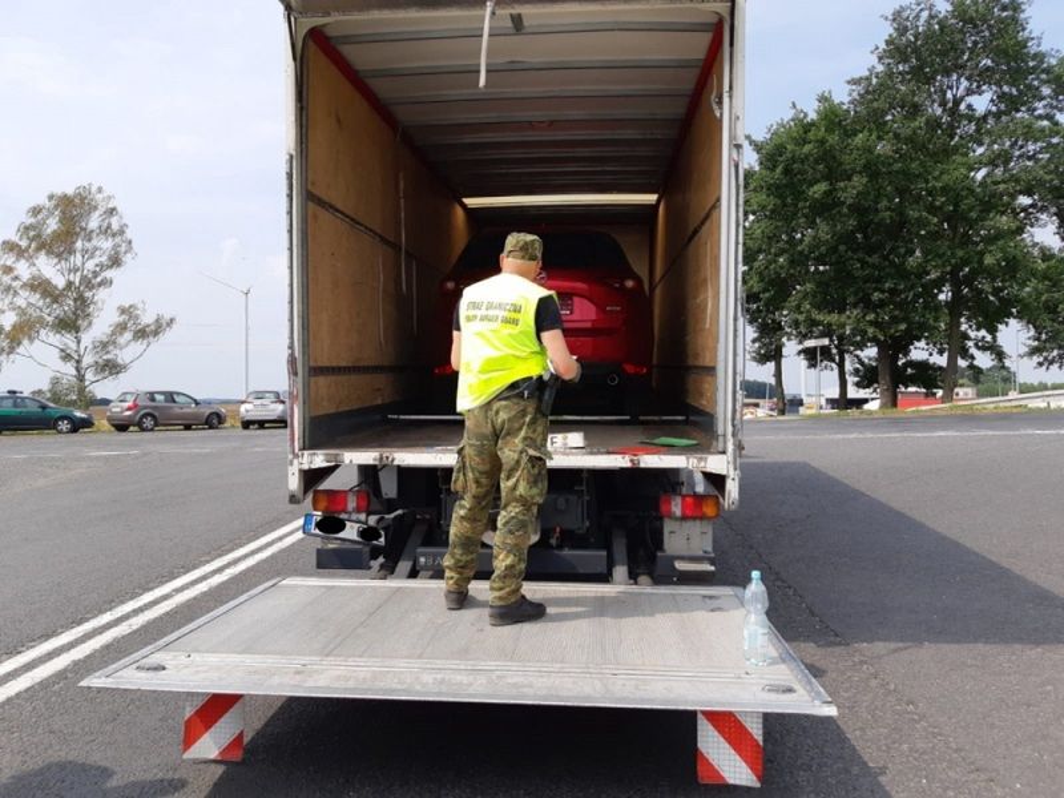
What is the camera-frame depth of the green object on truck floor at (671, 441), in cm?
588.1
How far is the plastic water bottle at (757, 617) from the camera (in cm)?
361.7
